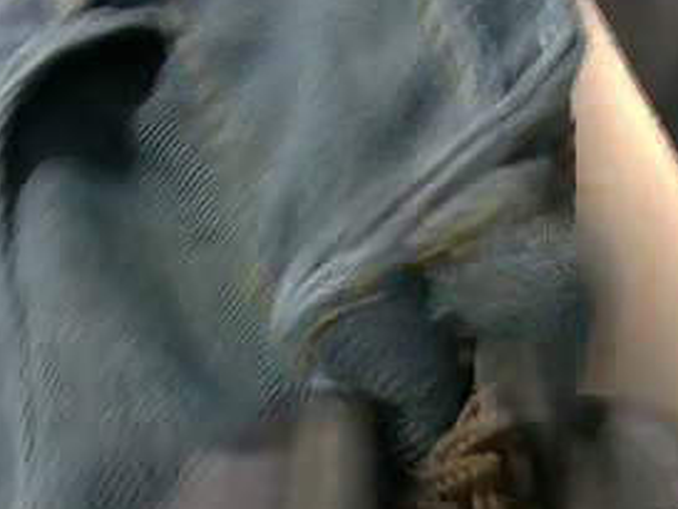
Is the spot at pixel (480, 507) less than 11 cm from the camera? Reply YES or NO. YES.
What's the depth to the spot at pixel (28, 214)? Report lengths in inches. 5 in.
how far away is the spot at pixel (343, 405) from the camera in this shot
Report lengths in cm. 8 cm.
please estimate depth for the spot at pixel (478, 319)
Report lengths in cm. 9 cm.
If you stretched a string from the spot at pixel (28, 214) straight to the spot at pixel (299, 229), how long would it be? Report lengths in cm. 4 cm.
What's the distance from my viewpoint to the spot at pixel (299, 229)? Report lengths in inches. 4 in.
